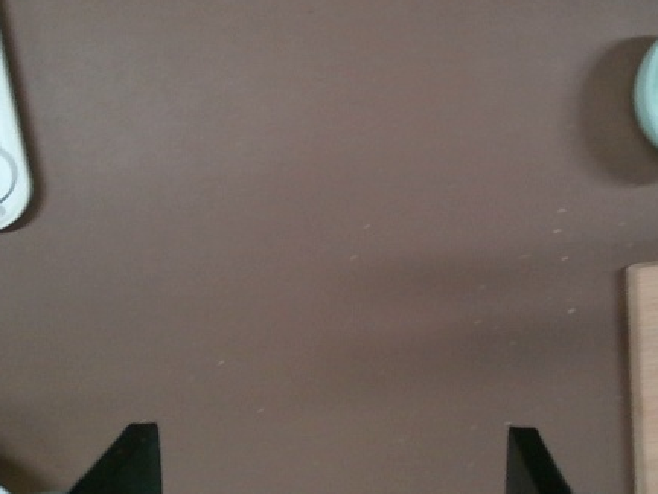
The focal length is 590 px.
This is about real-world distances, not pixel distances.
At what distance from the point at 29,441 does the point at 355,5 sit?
1.401ft

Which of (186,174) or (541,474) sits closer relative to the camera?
(541,474)

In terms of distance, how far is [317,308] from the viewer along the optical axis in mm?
478

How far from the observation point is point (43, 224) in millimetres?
466

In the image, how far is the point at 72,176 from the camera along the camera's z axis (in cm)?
46.2

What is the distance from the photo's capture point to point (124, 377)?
483 mm

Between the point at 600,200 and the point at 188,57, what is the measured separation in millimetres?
348

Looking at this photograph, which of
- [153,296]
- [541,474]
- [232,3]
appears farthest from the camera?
[153,296]

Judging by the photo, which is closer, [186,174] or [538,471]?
[538,471]

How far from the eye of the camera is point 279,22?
0.448 metres

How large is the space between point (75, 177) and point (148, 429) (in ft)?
1.181

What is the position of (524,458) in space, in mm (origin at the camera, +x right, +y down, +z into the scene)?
(43, 47, 128)

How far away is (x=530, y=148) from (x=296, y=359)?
25.5 cm

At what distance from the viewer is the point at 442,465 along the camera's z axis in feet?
1.631

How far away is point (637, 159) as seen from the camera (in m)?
0.465

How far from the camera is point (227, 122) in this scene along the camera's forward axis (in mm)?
458

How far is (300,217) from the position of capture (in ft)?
1.536

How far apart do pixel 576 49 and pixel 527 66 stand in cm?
4.3

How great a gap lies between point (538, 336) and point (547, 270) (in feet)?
0.183

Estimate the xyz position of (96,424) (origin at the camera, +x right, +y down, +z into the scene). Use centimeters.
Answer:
(-18.3, 14.1, 48.8)

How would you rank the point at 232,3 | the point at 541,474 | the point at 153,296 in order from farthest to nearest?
the point at 153,296 > the point at 232,3 > the point at 541,474

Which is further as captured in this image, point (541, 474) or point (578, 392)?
point (578, 392)

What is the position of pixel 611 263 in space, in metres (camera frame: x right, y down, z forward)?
(0.237, 0.013, 0.476)
